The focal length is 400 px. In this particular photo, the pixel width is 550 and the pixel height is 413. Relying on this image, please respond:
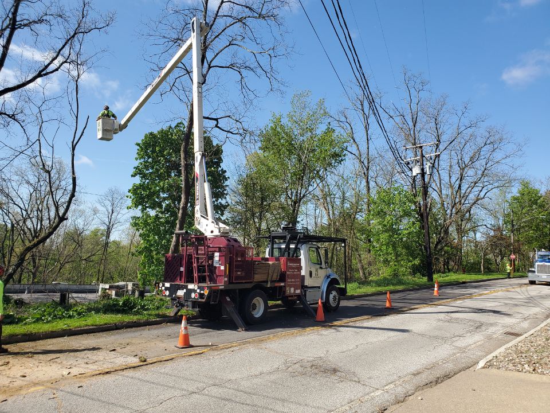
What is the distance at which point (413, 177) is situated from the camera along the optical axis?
33.9m

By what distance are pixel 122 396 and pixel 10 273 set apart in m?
11.7

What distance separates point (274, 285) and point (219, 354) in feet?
14.4

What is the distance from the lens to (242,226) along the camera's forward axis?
103 ft

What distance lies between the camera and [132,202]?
28172 mm

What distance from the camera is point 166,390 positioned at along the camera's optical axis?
18.0 feet

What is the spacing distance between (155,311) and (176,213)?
16948mm

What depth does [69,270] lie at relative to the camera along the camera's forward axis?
149 feet

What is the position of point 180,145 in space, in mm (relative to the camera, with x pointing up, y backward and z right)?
(4429, -29172, -6948)

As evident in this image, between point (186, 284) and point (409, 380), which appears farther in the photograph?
point (186, 284)

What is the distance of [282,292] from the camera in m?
12.3

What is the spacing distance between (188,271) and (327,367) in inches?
207

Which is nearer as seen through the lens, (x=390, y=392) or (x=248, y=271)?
(x=390, y=392)

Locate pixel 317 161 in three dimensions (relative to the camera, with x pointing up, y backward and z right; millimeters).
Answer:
(3229, -28578, 3023)

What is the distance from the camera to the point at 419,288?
2616 centimetres

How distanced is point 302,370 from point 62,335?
235 inches

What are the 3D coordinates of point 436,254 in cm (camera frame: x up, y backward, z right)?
(-520, -4328, 1760)

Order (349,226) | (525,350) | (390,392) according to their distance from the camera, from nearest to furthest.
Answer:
(390,392) < (525,350) < (349,226)

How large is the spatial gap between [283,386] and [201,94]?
27.5 feet

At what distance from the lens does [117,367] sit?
6.56m

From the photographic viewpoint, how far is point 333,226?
125 feet

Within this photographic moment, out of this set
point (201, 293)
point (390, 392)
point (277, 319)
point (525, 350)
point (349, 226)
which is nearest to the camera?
point (390, 392)

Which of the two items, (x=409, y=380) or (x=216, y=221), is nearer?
(x=409, y=380)
